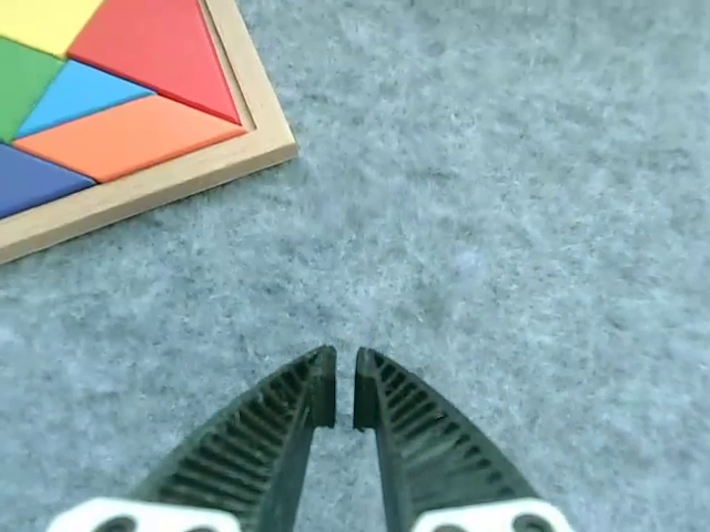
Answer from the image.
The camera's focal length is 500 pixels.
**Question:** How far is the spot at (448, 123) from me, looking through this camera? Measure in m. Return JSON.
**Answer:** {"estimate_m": 0.173}

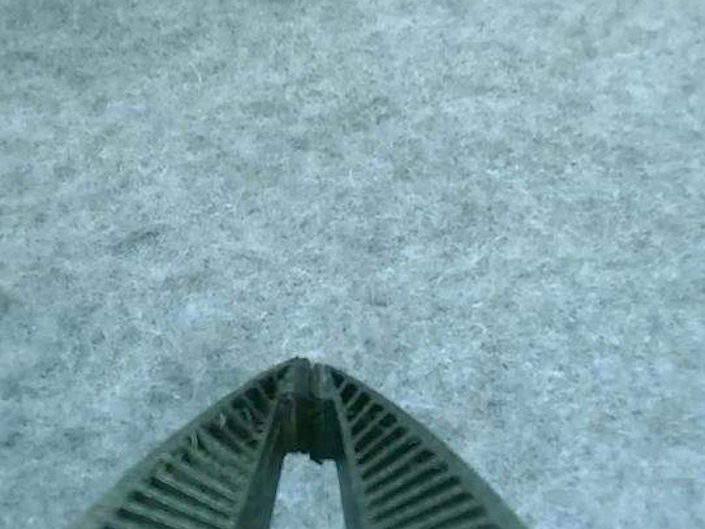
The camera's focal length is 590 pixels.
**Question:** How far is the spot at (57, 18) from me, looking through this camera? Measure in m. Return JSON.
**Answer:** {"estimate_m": 0.208}

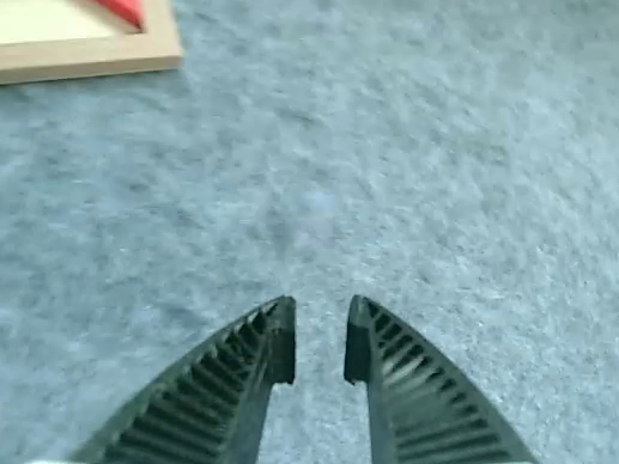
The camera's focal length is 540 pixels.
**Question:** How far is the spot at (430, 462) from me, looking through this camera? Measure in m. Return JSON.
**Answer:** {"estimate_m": 0.080}

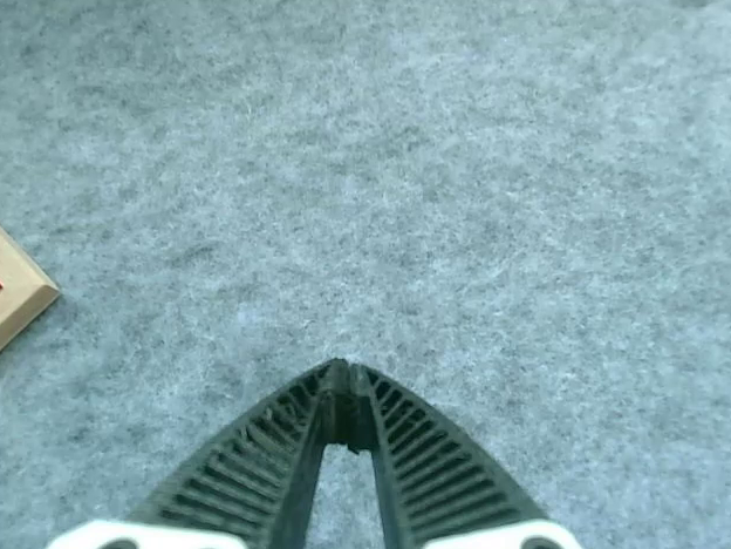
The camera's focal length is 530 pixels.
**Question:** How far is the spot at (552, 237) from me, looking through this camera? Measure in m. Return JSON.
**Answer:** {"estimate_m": 0.165}

